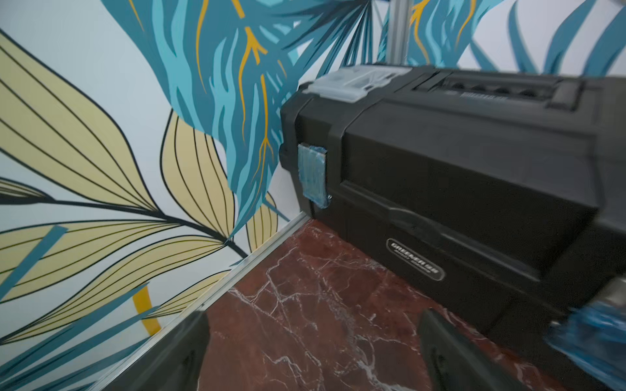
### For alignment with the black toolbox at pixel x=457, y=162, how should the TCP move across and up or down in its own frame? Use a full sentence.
The gripper should go 10.2 cm to the right and 3.8 cm up.

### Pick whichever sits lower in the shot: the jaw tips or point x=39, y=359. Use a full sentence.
In the shot, point x=39, y=359 appears lower than the jaw tips.

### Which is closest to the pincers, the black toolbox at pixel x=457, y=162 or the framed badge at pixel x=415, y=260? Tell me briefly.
Nearer: the black toolbox

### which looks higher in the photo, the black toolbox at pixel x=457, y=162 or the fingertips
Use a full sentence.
The black toolbox at pixel x=457, y=162 is higher in the photo.

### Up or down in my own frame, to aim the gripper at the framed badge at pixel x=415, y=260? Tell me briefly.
It's down in the gripper's frame.

